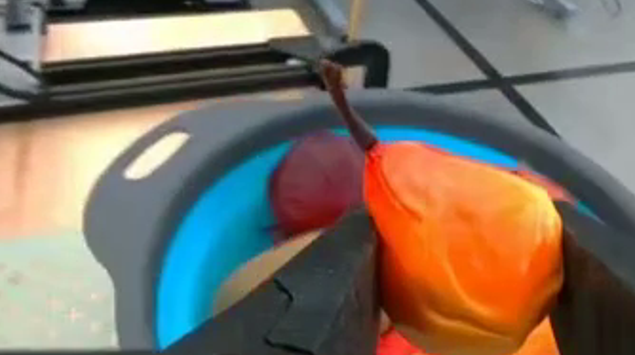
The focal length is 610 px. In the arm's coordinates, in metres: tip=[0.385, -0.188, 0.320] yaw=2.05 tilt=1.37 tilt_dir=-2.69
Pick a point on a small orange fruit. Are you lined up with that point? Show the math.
Small orange fruit: pixel (461, 251)
Where the gripper would land if it went straight down: (456, 220)
Error right in the image ≈ -0.003 m
Error up in the image ≈ -0.018 m
Image right, in the arm's axes = (cos(yaw), sin(yaw)) = (cos(2.05), sin(2.05)) = (-0.461, 0.887)
Image up, in the arm's axes = (-sin(yaw), cos(yaw)) = (-0.887, -0.461)
Move = error right × image right + error up × image up = -0.003 × (-0.461, 0.887) + (-0.018) × (-0.887, -0.461) = (0.017, 0.006) m
New position = tip + move = (0.385, -0.188) + (0.017, 0.006) = (0.402, -0.182) m
Length of the move = √(0.017² + 0.006²) = 0.018 m
Lined up (within 0.02 m)? 0.018 < 0.02, so yes
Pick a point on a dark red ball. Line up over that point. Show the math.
Dark red ball: pixel (314, 181)
Where the gripper would land if it went straight down: (456, 220)
Error right in the image ≈ -0.033 m
Error up in the image ≈ 0.106 m
Image right, in the arm's axes = (cos(yaw), sin(yaw)) = (cos(2.05), sin(2.05)) = (-0.461, 0.887)
Image up, in the arm's axes = (-sin(yaw), cos(yaw)) = (-0.887, -0.461)
Move = error right × image right + error up × image up = -0.033 × (-0.461, 0.887) + 0.106 × (-0.887, -0.461) = (-0.079, -0.078) m
New position = tip + move = (0.385, -0.188) + (-0.079, -0.078) = (0.306, -0.266) m
Length of the move = √((-0.079)² + (-0.078)²) = 0.111 m
Lined up before the move (within 0.02 m)? 0.111 ≥ 0.02, so no
